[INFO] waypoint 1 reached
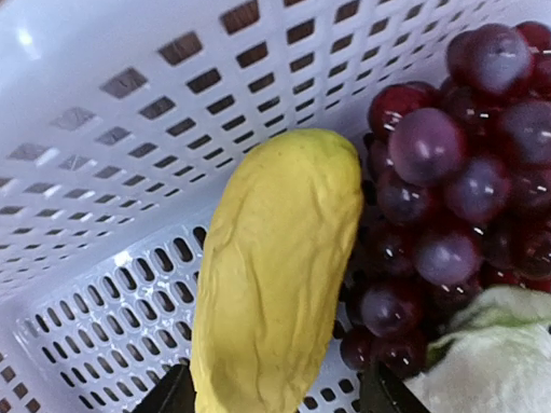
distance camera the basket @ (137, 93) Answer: 5.6 cm.
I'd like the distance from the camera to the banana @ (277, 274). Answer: 10.2 cm.
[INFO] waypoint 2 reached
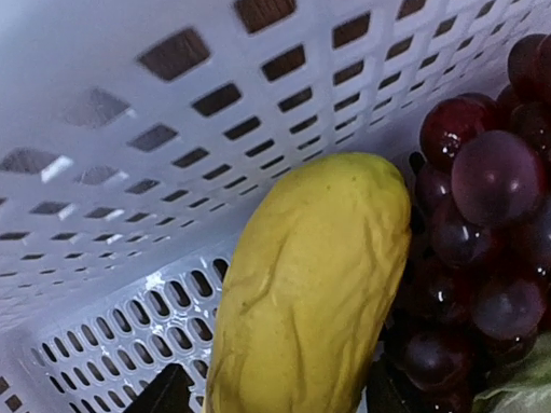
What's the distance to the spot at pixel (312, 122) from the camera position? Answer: 7.3 cm.
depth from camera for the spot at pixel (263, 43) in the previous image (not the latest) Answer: 6.1 cm.
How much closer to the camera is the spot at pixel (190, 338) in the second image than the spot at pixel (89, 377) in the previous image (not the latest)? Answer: 2.2 cm.
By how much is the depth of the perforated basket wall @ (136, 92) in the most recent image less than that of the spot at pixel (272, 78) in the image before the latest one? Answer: 4.3 cm.
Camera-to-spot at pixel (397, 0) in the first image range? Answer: 6.6 cm.
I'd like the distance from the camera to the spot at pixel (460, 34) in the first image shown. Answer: 9.9 cm.
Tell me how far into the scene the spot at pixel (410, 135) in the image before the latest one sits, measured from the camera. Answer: 8.4 cm.
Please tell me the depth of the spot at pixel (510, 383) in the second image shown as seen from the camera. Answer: 8.4 cm.
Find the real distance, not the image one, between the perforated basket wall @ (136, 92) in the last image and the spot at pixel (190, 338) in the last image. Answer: 11.4 cm.
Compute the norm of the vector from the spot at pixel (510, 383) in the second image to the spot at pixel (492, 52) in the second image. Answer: 9.6 cm.
